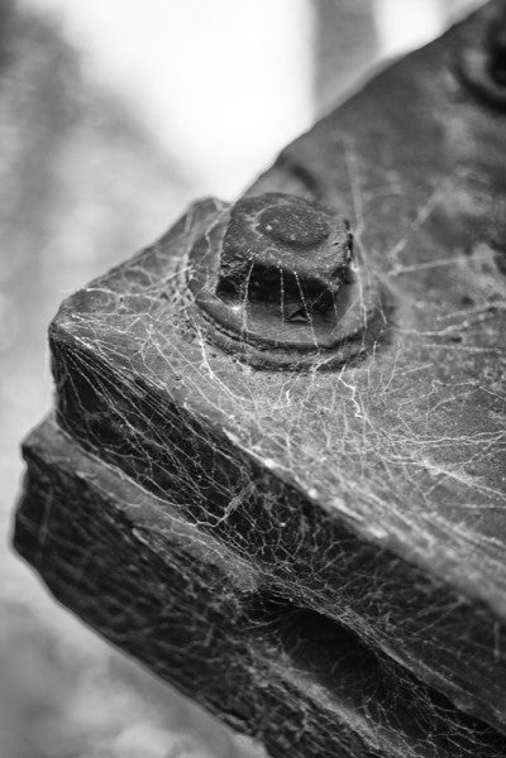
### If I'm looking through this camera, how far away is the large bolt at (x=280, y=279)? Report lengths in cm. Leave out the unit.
30.8

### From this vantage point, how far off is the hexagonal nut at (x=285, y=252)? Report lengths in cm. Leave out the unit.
30.9

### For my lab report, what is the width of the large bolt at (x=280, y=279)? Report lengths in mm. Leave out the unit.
43

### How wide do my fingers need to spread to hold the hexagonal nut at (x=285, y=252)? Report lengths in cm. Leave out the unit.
3.0

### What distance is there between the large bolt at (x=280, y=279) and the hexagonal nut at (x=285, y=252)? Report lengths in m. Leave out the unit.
0.007

